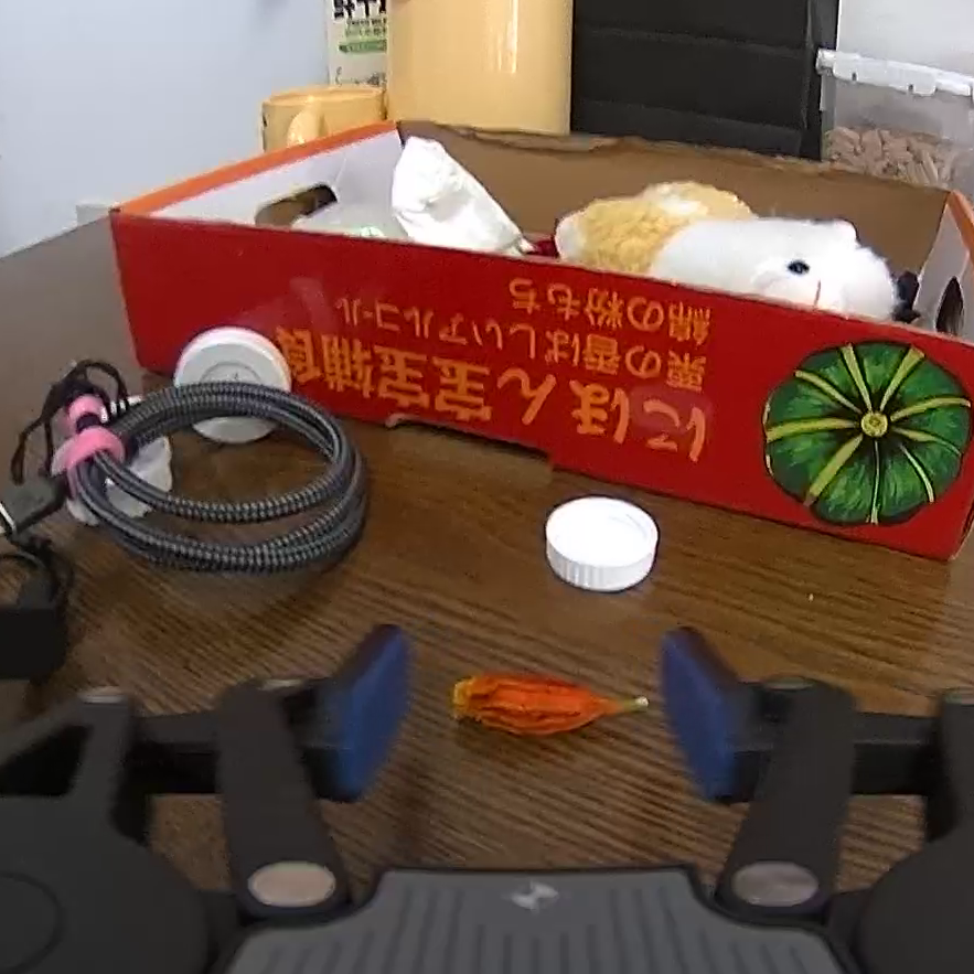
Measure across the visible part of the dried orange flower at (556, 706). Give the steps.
True size: about 4.4 cm
Edges: (450, 703), (643, 710)
Size in the image = sqrt((643 - 450)^2 + (710 - 703)^2) = 193 px
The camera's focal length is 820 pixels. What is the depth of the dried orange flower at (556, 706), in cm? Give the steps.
Depth = focal length * true size / size in the image = 820 * 4.4 / 193 = 18.7 cm
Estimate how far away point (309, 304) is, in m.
0.267
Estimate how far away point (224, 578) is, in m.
0.216
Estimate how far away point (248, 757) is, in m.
0.076
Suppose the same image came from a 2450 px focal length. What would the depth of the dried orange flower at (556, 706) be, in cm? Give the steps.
Depth = focal length * true size / size in the image = 2450 * 4.4 / 193 = 55.9 cm
